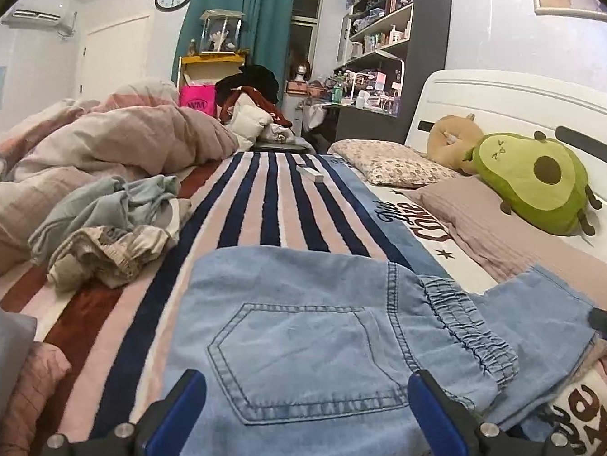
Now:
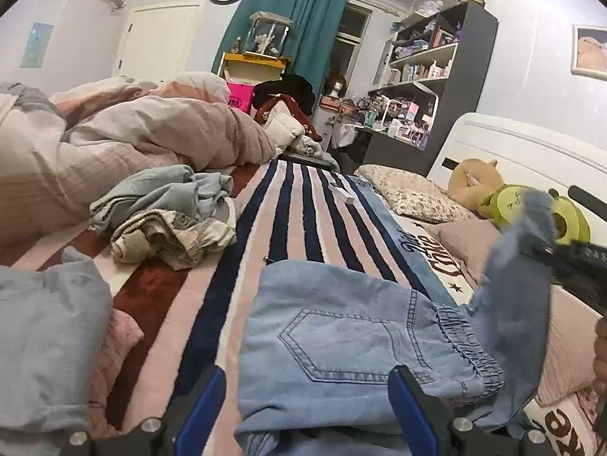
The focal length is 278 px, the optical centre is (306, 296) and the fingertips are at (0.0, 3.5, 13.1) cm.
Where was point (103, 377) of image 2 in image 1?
[22, 419]
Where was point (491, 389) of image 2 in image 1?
[504, 385]
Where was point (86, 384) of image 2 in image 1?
out of view
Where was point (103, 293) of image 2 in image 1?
[4, 333]
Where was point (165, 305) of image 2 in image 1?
[95, 330]
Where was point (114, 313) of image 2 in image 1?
[37, 348]
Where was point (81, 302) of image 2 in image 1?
out of view
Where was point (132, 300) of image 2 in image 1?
[65, 330]
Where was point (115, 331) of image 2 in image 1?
[34, 368]
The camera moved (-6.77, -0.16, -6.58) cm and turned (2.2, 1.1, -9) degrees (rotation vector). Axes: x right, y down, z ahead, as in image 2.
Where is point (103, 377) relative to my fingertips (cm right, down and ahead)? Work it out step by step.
Match in image 1: (22, 419)
Lens distortion: too large to triangulate
Estimated depth ≈ 16.0 cm
Right of the camera ≈ -15.1 cm
Down from the camera ≈ 6.1 cm
Offset = (right, down, depth) - fingertips = (-15.1, 6.1, 16.0) - (0.0, 3.5, 13.1) = (-15.1, 2.6, 2.9) cm
Between the fingers? no
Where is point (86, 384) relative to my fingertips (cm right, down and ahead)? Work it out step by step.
Match in image 1: out of view, so can't triangulate
Estimated depth ≈ 11.6 cm
Right of the camera ≈ -12.6 cm
Down from the camera ≈ 5.1 cm
Offset = (right, down, depth) - fingertips = (-12.6, 5.1, 11.6) - (0.0, 3.5, 13.1) = (-12.6, 1.6, -1.5) cm
Between the fingers? no
